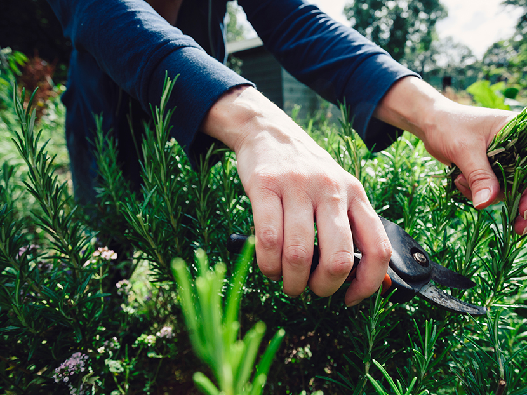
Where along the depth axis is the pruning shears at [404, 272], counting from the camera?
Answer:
About 24.9 centimetres from the camera.
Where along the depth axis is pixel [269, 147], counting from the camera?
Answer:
About 25.0 centimetres from the camera.
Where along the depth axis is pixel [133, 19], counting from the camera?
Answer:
About 32.5 centimetres from the camera.
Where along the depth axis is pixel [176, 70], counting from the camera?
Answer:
About 30.0 centimetres from the camera.
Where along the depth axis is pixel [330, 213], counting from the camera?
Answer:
About 22.8 centimetres from the camera.
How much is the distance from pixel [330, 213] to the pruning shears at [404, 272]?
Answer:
I'd say 7.5 centimetres.
